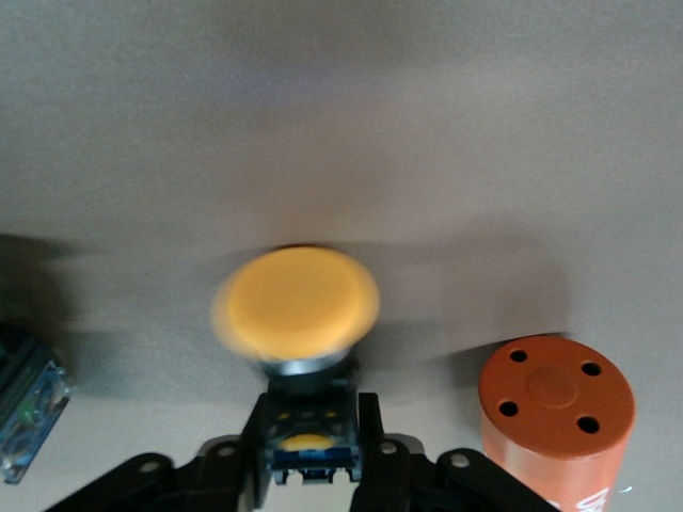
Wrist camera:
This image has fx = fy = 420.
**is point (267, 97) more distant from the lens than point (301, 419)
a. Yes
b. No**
b.

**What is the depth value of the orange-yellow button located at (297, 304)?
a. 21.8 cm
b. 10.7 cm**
b.

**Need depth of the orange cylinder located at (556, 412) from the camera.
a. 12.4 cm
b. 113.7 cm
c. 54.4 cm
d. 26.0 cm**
a.

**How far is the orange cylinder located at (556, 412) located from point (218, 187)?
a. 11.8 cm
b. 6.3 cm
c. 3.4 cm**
a.

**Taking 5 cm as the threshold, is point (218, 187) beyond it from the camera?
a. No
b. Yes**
b.

